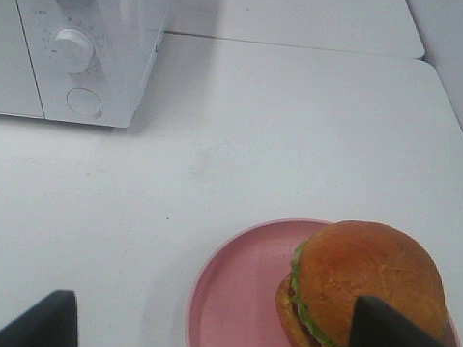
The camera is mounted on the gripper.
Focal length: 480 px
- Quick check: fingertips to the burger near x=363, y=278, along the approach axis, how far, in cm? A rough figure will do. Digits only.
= 17
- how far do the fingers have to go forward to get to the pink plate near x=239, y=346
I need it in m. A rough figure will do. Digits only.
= 0.20
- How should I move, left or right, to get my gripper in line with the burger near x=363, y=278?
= right
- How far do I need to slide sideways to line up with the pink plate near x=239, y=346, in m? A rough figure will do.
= 0.02 to the right
